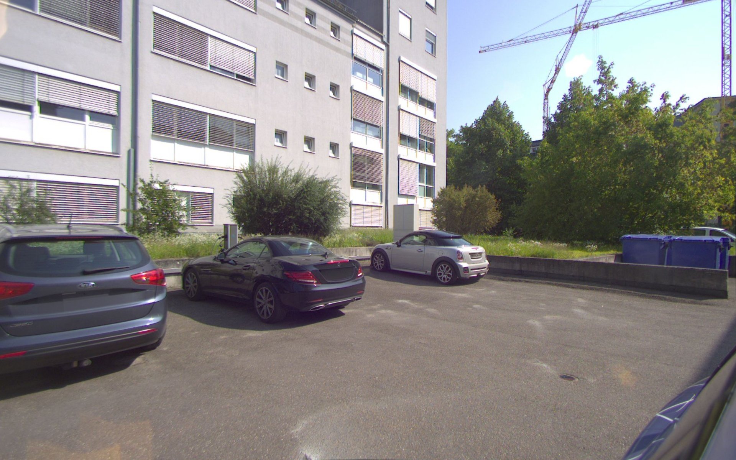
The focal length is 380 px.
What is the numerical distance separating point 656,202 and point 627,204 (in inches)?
72.7

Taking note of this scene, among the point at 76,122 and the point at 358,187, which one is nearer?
the point at 76,122

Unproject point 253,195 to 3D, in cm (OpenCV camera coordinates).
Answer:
(-347, -93, 1209)

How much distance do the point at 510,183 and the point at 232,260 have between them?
31.7 meters

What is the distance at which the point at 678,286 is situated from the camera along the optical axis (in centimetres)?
842

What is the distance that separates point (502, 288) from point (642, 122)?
1331 cm

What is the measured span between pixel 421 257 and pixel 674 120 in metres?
16.7

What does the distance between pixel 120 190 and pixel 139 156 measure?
4.30 feet

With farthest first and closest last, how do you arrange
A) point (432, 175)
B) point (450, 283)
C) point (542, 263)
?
point (432, 175) > point (542, 263) > point (450, 283)

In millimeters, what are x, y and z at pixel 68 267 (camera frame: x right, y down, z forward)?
(-2744, 375, 3549)

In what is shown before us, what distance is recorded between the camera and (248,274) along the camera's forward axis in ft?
20.5

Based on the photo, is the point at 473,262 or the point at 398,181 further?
the point at 398,181

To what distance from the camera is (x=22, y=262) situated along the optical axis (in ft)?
11.0

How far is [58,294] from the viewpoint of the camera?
3.45 metres

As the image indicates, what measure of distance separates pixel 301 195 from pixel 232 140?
543cm

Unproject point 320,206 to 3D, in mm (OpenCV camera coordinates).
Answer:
(-1441, -605, 12781)

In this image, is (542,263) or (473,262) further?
(542,263)

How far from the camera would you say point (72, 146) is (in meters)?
12.0

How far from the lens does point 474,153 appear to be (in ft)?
118

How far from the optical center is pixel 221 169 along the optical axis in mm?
15480

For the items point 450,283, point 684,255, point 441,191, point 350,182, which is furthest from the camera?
point 441,191

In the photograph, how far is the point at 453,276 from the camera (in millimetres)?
9915

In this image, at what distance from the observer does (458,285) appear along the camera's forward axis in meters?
9.80
